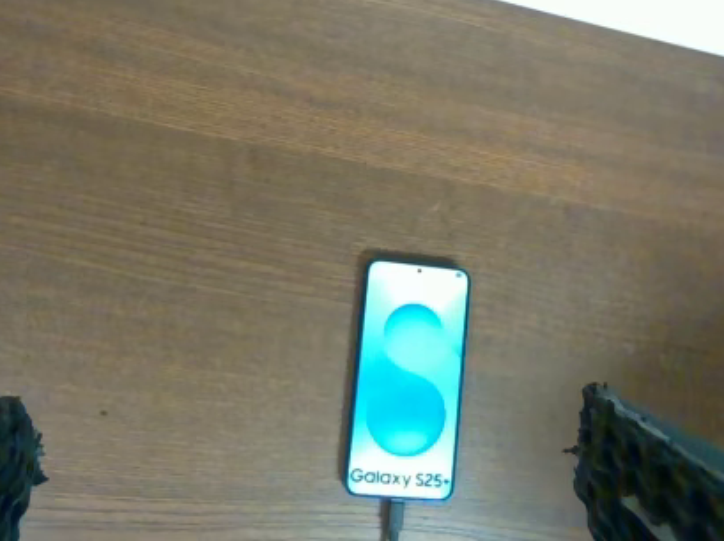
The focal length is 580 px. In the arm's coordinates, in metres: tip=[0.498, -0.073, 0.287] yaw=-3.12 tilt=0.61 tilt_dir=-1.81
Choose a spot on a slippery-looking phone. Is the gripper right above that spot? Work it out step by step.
Slippery-looking phone: pixel (413, 313)
Going straight down, the gripper lands at: (230, 332)
Error right in the picture ≈ 0.125 m
Error up in the picture ≈ 0.014 m
Picture right, in the arm's axes = (cos(yaw), sin(yaw)) = (cos(-3.12), sin(-3.12)) = (-1.000, -0.022)
Picture up, in the arm's axes = (-sin(yaw), cos(yaw)) = (0.022, -1.000)
Move = error right × picture right + error up × picture up = 0.125 × (-1.000, -0.022) + 0.014 × (0.022, -1.000) = (-0.125, -0.017) m
Goal = tip + move = (0.498, -0.073) + (-0.125, -0.017) = (0.373, -0.090) m
Length of the move = √((-0.125)² + (-0.017)²) = 0.126 m
Lined up (within 0.02 m)? 0.126 ≥ 0.02, so no
